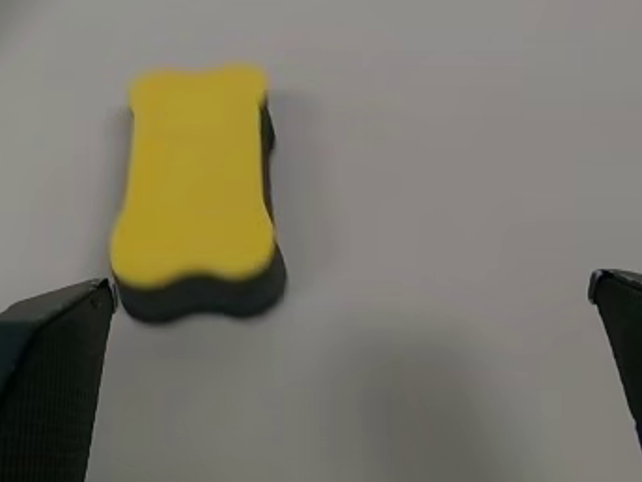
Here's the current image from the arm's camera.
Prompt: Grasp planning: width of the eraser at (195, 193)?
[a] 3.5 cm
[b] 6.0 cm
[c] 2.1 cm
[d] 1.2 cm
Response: [a] 3.5 cm

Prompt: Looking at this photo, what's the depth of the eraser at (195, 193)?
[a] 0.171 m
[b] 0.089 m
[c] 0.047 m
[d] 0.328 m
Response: [a] 0.171 m

